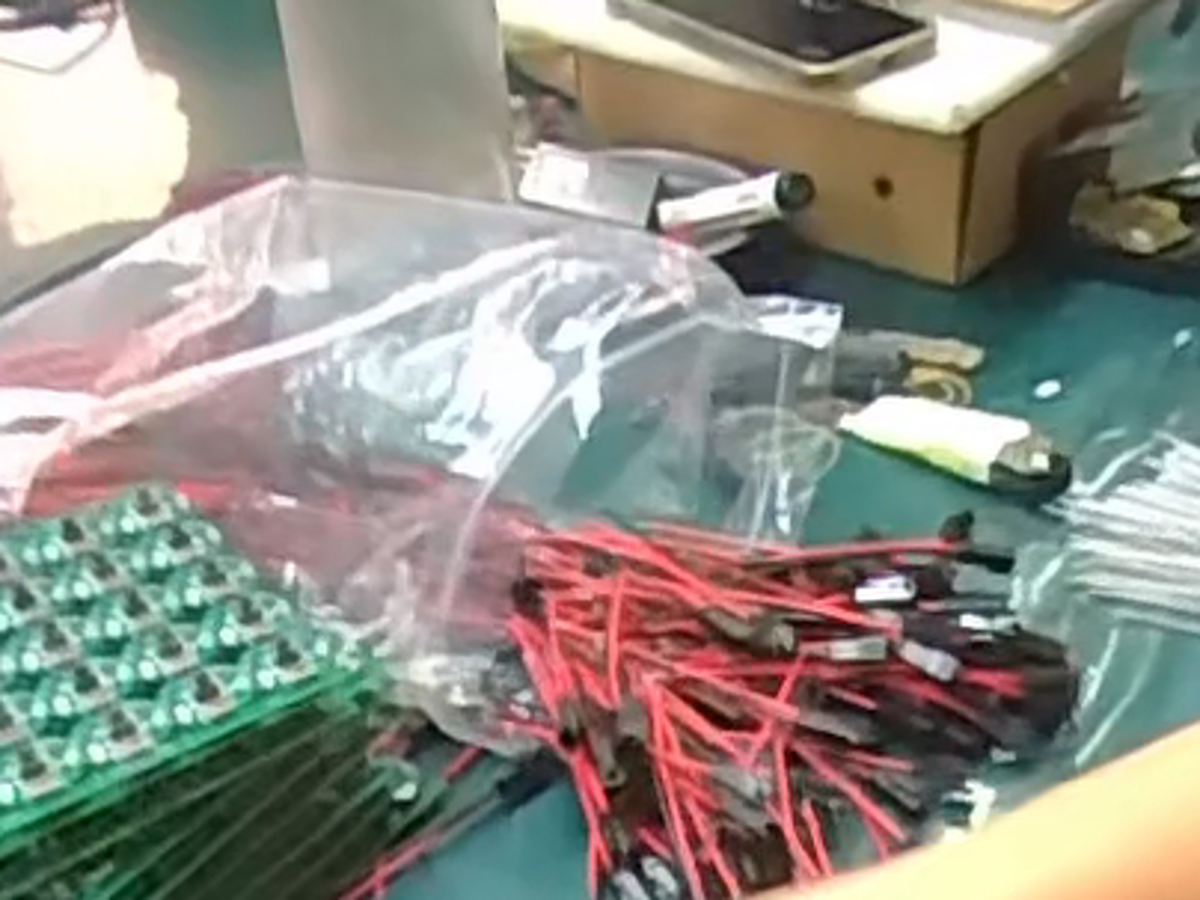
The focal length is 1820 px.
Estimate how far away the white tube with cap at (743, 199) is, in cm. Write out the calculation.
Edges: (655, 226), (814, 186)
True size ≈ 6.9 cm
Size in pixels = √((814 - 655)² + (226 - 186)²) = 164 px
Depth = focal length · true size / size in pixels = 1820 · 6.9 / 164 = 76.6 cm
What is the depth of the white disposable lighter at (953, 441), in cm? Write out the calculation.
Edges: (847, 412), (1068, 485)
True size ≈ 8.6 cm
Size in pixels = √((1068 - 847)² + (485 - 412)²) = 233 px
Depth = focal length · true size / size in pixels = 1820 · 8.6 / 233 = 67.2 cm
